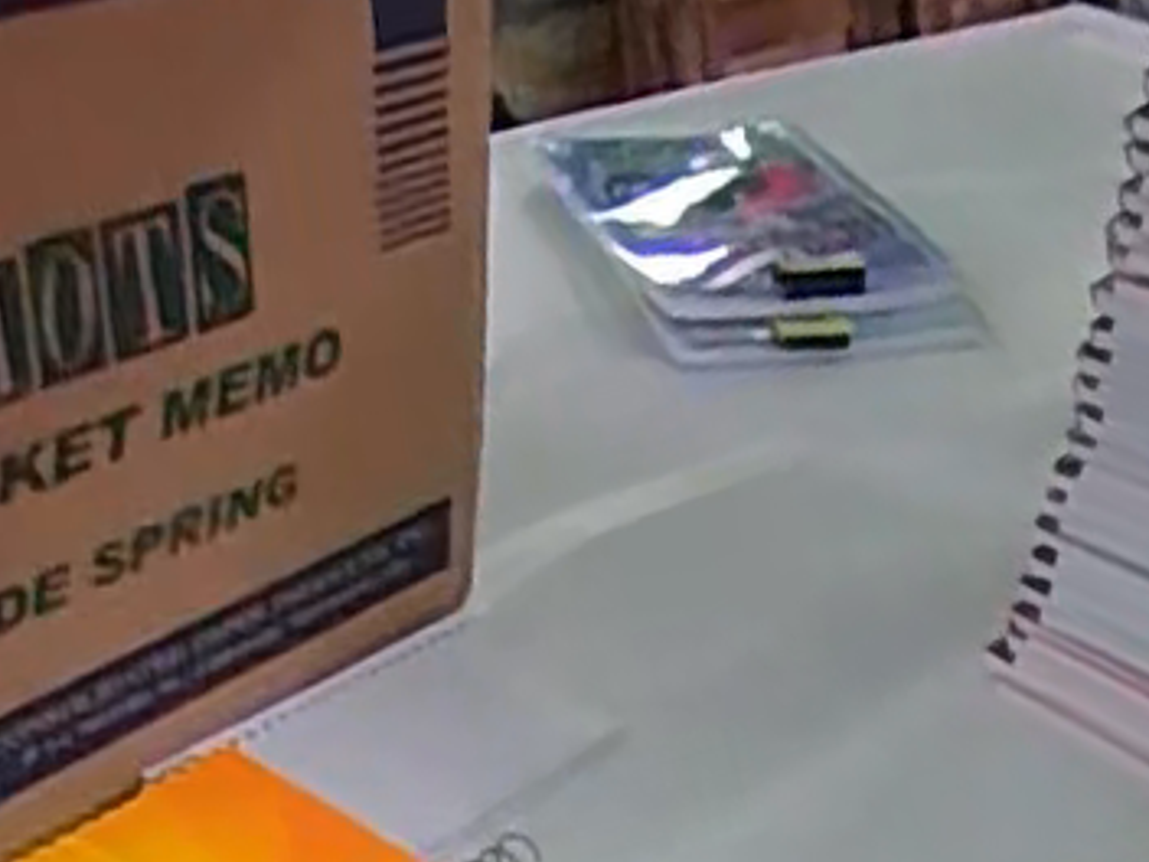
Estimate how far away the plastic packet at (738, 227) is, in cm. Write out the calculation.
Endpoints: (544, 143), (985, 334)
Real size: about 24.4 cm
Size in the image = sqrt((985 - 544)^2 + (334 - 143)^2) = 481 px
Focal length: about 2000 px
Depth = focal length * real size / size in the image = 2000 * 24.4 / 481 = 101.5 cm
